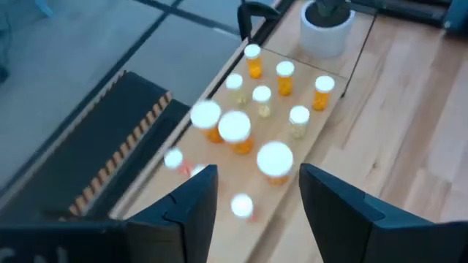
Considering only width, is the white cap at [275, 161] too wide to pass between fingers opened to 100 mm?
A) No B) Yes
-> A
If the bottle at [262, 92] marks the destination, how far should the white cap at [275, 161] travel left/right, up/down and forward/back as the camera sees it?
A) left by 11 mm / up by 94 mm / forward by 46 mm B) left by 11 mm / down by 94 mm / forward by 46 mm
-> A
